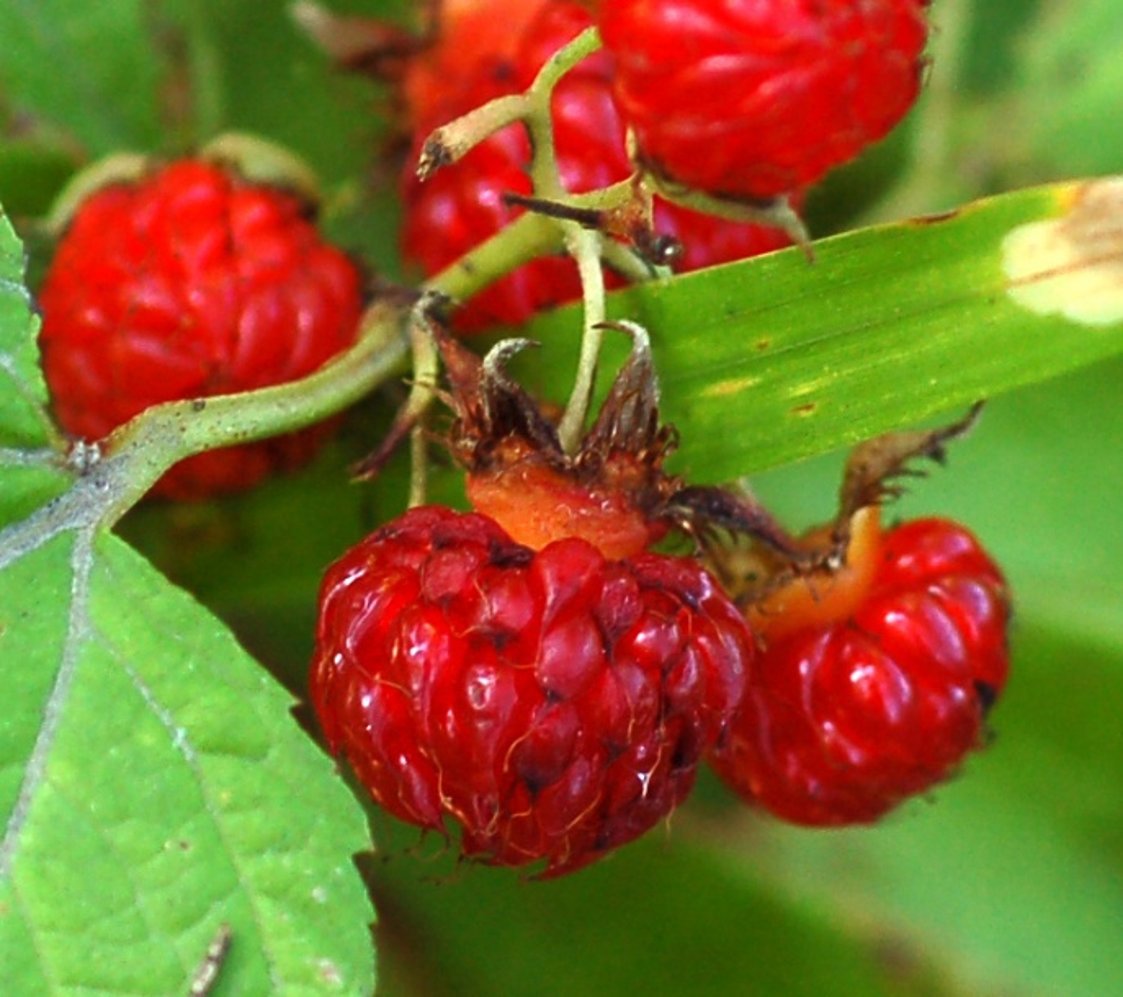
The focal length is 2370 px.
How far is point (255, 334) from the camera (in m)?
0.093
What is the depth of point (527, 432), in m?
0.079
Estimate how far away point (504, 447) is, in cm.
7.9
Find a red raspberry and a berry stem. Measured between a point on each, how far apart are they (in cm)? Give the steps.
Red raspberry: at (523, 684), depth ≈ 7.5 cm
Berry stem: at (589, 334), depth ≈ 8.0 cm
Offset in the image plane ≈ 1.2 cm
Depth offset = 8.0 - 7.5 = 0.5 cm
Distance = √(offset in the image plane² + depth offset²) = √(1.2² + 0.5²) = 1.3 cm
